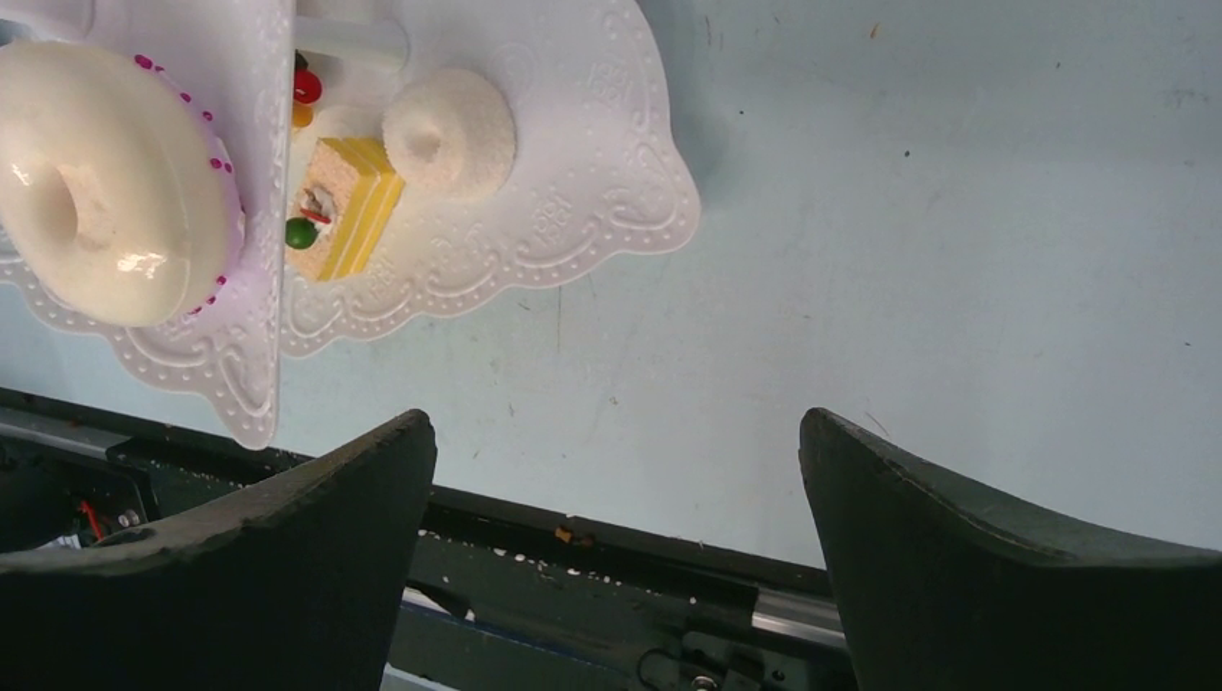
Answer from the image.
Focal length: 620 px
When painting this scene from back to front, would the yellow cake be painted before the donut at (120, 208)? Format: JSON

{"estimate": "yes"}

Suppose the lens is sharp at the distance of the yellow cake. Is the donut blurry from being behind the focus or in front of the focus? Format: JSON

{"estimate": "in front of the focus"}

To bring the donut to the middle of the view, should the image content be dragged right or left? Format: JSON

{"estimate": "right"}

